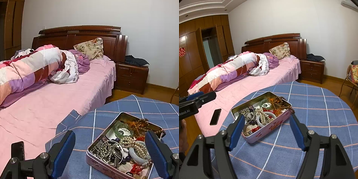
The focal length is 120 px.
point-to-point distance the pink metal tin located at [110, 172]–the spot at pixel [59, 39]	232 centimeters
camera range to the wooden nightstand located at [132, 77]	178 centimeters
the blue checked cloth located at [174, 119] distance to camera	38 centimeters
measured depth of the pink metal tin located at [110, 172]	19 centimeters
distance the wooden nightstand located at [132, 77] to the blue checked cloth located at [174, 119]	147 centimeters
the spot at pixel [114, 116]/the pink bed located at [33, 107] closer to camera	the spot at pixel [114, 116]
